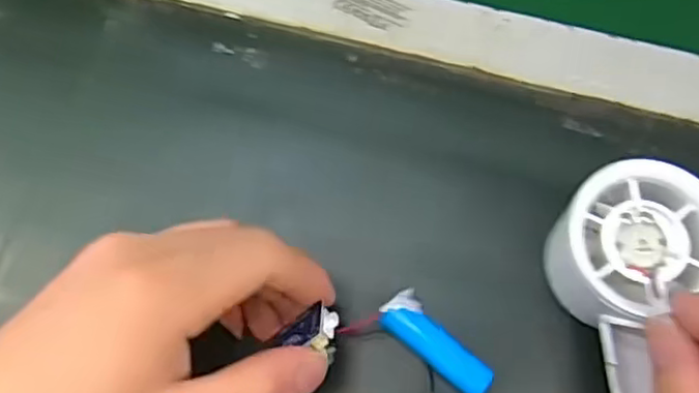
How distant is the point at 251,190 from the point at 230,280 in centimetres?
11.6

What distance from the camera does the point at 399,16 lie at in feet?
1.070

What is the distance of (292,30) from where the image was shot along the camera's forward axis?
330 millimetres

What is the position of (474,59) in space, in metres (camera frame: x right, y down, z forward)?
(0.061, -0.067, 0.318)

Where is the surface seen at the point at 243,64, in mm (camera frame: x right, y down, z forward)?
(-51, -64, 325)

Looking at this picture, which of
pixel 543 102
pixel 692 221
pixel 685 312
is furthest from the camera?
pixel 543 102

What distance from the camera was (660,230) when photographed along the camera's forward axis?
24.2 centimetres

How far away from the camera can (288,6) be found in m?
0.335

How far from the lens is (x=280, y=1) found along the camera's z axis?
1.104ft

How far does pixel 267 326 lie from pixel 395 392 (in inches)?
3.37

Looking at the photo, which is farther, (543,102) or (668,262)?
(543,102)

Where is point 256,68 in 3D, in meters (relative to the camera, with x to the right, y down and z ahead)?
(-0.045, -0.062, 0.324)

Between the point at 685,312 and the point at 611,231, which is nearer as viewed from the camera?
the point at 685,312

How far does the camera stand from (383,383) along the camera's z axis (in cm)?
32.5

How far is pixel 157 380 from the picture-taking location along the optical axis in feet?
0.668

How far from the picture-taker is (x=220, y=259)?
8.39 inches

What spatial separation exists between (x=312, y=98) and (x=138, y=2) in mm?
103

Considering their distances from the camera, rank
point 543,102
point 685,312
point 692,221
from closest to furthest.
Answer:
1. point 685,312
2. point 692,221
3. point 543,102

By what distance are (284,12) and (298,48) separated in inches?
0.91

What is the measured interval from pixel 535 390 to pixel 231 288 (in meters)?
0.159

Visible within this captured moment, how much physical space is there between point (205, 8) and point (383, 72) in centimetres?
9.6

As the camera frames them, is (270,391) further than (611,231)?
No

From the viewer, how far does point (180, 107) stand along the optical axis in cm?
32.1
